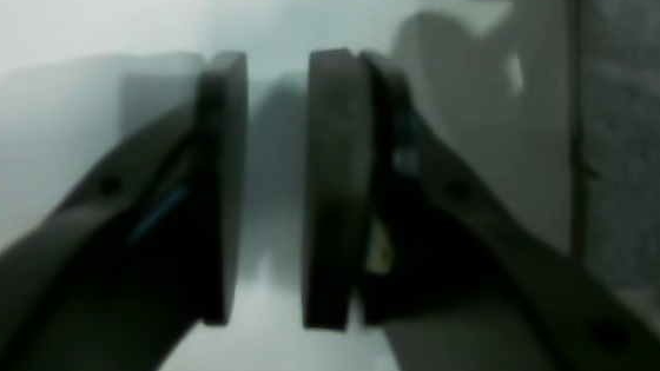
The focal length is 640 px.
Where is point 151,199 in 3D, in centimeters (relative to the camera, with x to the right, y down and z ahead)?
(-2.3, 0.2, 8.4)

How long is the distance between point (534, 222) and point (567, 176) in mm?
18

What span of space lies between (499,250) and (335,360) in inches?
4.77

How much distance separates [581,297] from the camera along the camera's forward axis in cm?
7.1

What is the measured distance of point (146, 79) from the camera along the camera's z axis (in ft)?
0.447

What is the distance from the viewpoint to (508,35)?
17.9cm

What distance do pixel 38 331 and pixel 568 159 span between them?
0.178m

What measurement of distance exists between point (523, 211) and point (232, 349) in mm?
97

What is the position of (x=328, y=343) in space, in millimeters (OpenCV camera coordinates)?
(-1, 43, 184)

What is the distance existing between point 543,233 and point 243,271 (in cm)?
10.1

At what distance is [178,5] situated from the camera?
0.134 metres

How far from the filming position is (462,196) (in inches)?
3.49

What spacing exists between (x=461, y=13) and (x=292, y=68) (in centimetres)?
5.1

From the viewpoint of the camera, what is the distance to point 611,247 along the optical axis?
20.1cm

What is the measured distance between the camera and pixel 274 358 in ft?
0.583

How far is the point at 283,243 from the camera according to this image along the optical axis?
16.7cm

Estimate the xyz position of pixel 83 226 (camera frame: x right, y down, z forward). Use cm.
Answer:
(-3.0, 0.5, 7.7)

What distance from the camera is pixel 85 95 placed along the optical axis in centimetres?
13.1
